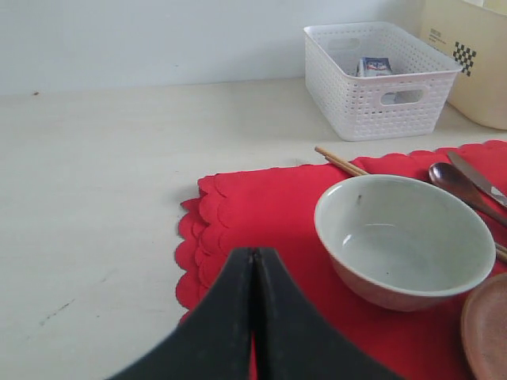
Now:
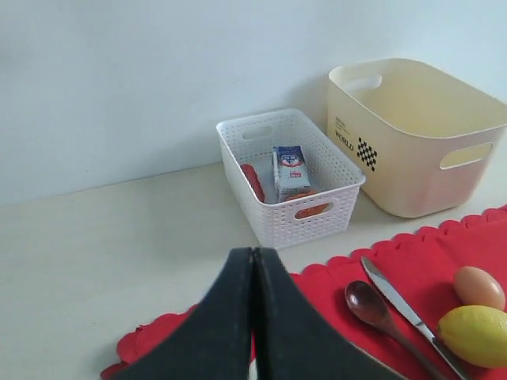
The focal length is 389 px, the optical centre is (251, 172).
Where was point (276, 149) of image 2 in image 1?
[363, 58]
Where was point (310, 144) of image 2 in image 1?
[400, 53]
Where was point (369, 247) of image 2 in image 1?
[456, 147]
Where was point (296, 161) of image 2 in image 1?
[384, 66]
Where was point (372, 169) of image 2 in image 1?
[468, 73]
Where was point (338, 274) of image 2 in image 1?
[421, 160]
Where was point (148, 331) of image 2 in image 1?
[226, 177]
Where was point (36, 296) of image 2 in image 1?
[127, 148]
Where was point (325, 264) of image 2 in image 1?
[406, 154]
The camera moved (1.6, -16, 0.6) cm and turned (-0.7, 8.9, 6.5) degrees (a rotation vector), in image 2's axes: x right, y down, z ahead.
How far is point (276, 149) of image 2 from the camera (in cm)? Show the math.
Match in image 1: (363, 58)
Lens distortion: small
Without the rotation = (363, 58) rotated by (0.7, -8.9, -6.5) degrees = (287, 48)
Parallax in y = 48 - 149 = -101 px
Pixels from centre = 48 - 172 = -124 px
Depth = (focal length × move down - pixels from centre × move ahead) / parallax = (389 × (-16) - (-124) × 0.6) / (-101) = (-6224 - (-74.4)) / (-101) = -6149.6 / (-101) = 60.9 cm
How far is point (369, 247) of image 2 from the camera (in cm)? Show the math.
Match in image 1: (456, 147)
Lens distortion: small
Without the rotation = (456, 147) rotated by (0.7, -8.9, -6.5) degrees = (380, 126)
Parallax in y = 126 - 247 = -121 px
Pixels from centre = 126 - 172 = -46 px
Depth = (focal length × move down - pixels from centre × move ahead) / parallax = (389 × (-16) - (-46) × 0.6) / (-121) = (-6224 - (-27.6)) / (-121) = -6196.4 / (-121) = 51.2 cm
